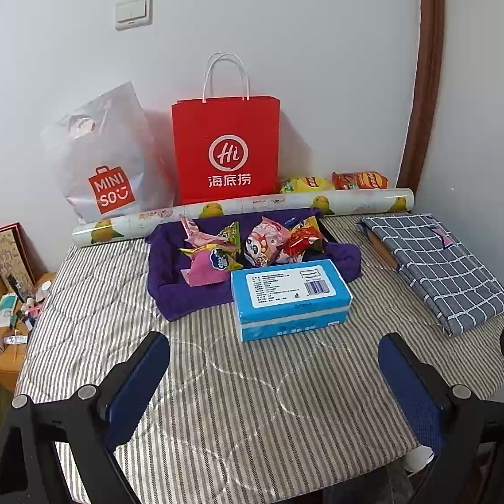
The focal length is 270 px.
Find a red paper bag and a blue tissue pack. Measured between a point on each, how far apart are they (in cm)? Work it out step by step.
Red paper bag: at (225, 140), depth: about 52.6 cm
Blue tissue pack: at (277, 300), depth: about 34.8 cm
Offset across the image: about 32.0 cm
Depth offset = 52.6 - 34.8 = 17.8 cm
Total distance = sqrt(offset across the image^2 + depth offset^2) = sqrt(32.0^2 + 17.8^2) = 36.6 cm
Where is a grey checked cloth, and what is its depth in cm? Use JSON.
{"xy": [449, 278], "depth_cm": 44.8}
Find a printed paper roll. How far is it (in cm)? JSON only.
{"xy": [334, 202], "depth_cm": 62.4}
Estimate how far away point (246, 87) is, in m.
0.56
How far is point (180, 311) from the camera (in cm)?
38.3
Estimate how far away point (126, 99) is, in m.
0.40
